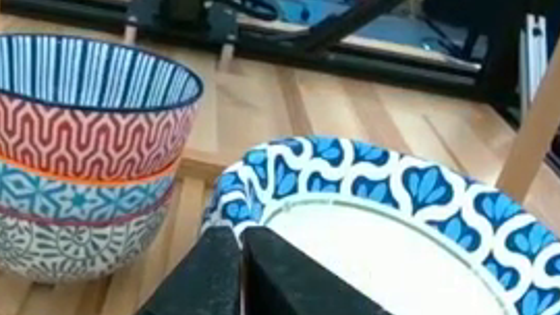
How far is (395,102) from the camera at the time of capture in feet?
2.412

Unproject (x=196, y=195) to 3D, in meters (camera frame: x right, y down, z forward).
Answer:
(-0.059, 0.026, 0.455)

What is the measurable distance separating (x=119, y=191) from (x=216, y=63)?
0.439 metres

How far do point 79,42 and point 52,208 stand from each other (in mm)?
115

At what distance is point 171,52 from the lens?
2.321 feet

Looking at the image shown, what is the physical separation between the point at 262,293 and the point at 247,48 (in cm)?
67.6

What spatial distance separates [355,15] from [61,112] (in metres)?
0.542

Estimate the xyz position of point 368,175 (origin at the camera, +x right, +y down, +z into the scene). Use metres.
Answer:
(0.050, 0.010, 0.411)

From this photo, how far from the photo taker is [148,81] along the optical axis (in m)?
0.357

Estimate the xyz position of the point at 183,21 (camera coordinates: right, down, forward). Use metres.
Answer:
(-0.108, -0.150, 0.729)

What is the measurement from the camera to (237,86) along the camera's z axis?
26.05 inches

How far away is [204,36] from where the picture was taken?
72.1 centimetres

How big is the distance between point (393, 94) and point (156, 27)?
267 millimetres

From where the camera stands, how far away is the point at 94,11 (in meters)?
0.722

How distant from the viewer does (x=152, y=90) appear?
354mm

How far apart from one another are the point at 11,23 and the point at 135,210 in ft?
1.482

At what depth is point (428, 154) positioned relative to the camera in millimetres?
619

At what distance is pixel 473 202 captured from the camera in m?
0.395
